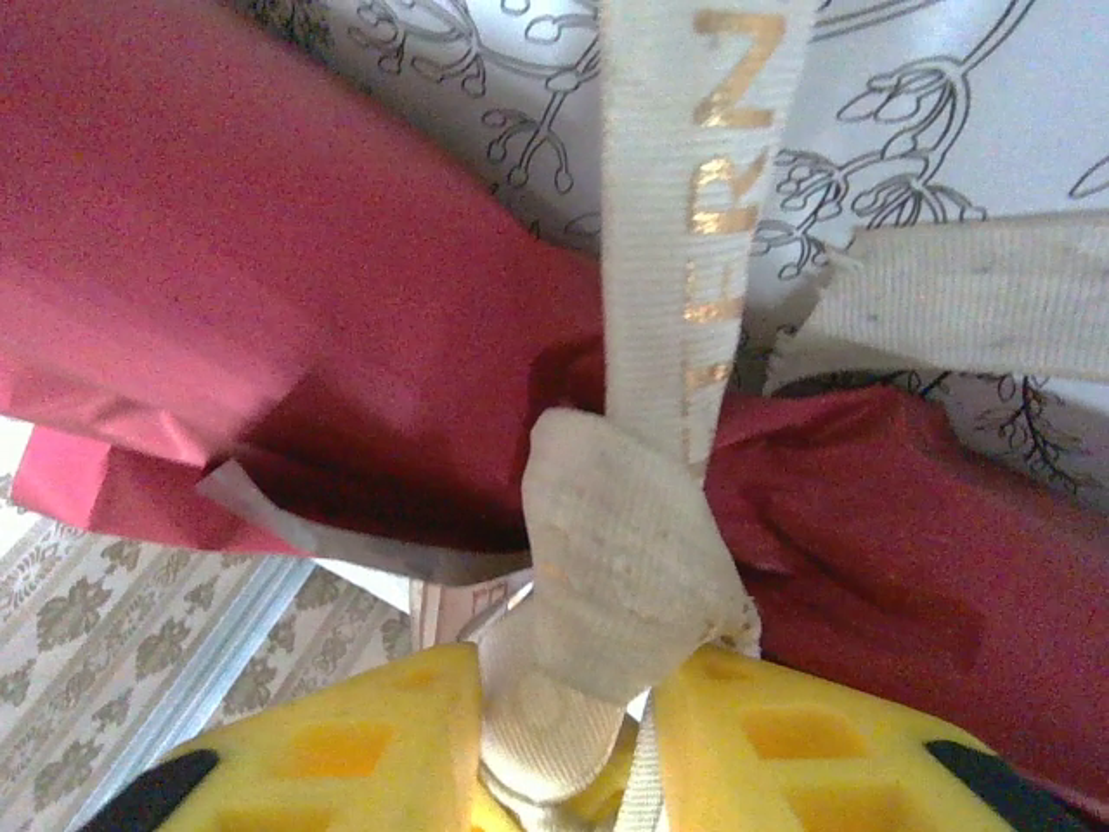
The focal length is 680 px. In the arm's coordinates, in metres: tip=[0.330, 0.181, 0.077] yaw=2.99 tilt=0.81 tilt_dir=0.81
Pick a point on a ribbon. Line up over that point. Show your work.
Ribbon: at (616, 529)
Where the gripper would land: (748, 337)
Error right in the image ≈ -0.002 m
Error up in the image ≈ 0.024 m, ignoring height (the point only appears below the landing spot because of the viewpoint)
Image right, in the arm's axes = (cos(yaw), sin(yaw)) = (cos(2.99), sin(2.99)) = (-0.989, 0.151)
Image up, in the arm's axes = (-sin(yaw), cos(yaw)) = (-0.151, -0.989)
Move = error right × image right + error up × image up = -0.002 × (-0.989, 0.151) + 0.024 × (-0.151, -0.989) = (-0.002, -0.024) m
Goal = tip + move = (0.330, 0.181) + (-0.002, -0.024) = (0.328, 0.157) m
Length of the move = √((-0.002)² + (-0.024)²) = 0.024 m
Already lined up (within 0.02 m)? 0.024 ≥ 0.02, so no
